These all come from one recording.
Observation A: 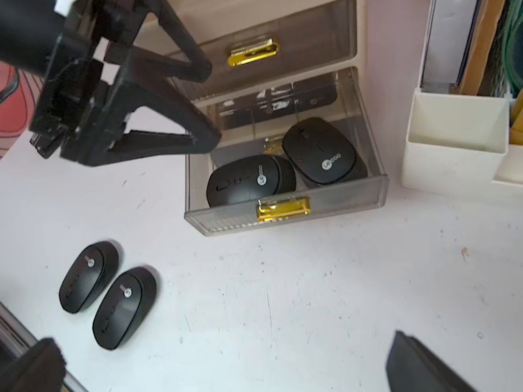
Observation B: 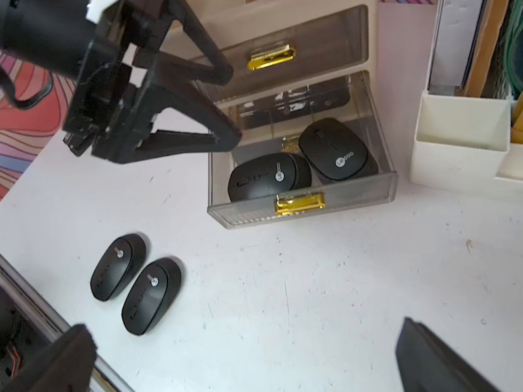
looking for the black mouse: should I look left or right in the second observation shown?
left

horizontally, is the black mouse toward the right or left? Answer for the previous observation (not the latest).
left

